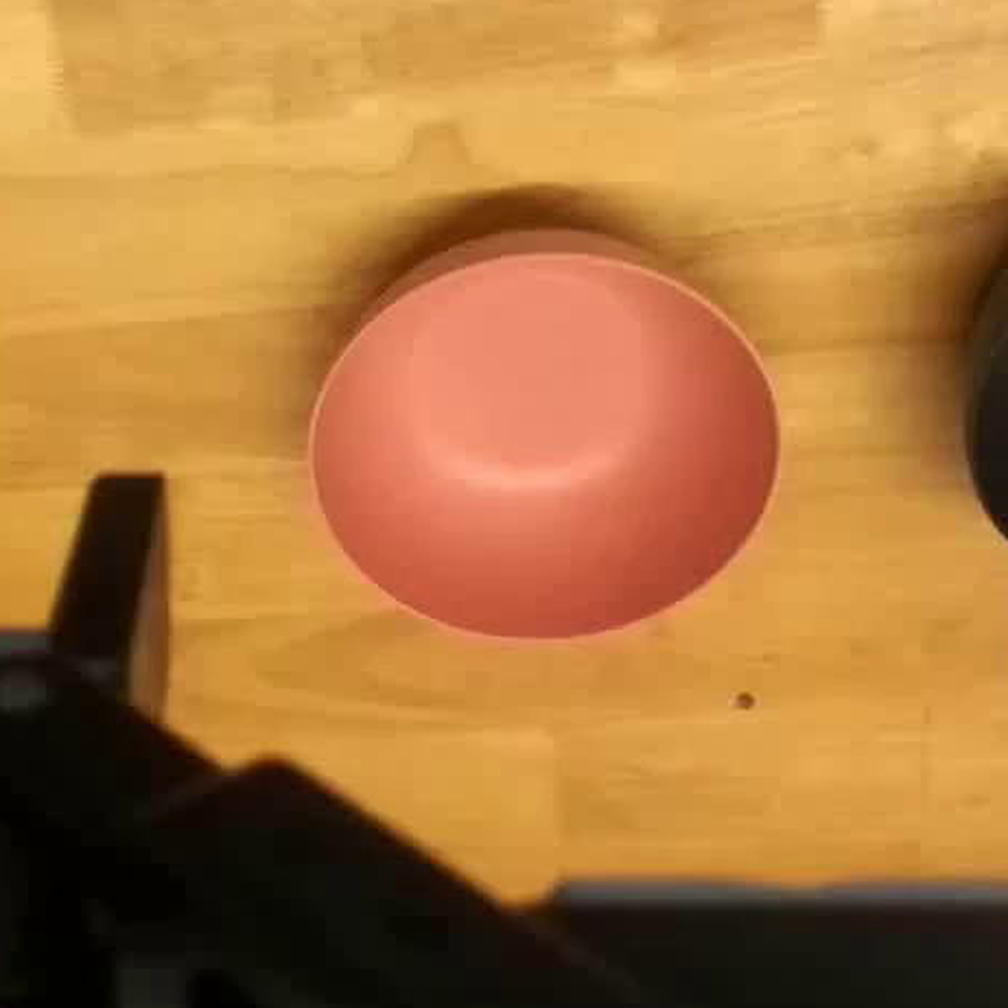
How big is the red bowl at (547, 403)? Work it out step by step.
True size ≈ 17.2 cm
Edge pixels: (370, 315), (716, 575)
Size in the image = √((716 − 370)² + (575 − 315)²) = 433 px
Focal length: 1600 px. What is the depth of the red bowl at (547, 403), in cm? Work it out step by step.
Depth = focal length × true size ÷ size in the image = 1600 × 17.2 ÷ 433 = 63.6 cm
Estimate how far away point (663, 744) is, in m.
0.739
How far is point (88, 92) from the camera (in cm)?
59.3
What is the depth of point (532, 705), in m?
0.732
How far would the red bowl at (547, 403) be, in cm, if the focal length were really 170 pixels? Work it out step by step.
Depth = focal length × true size ÷ size in the image = 170 × 17.2 ÷ 433 = 6.8 cm
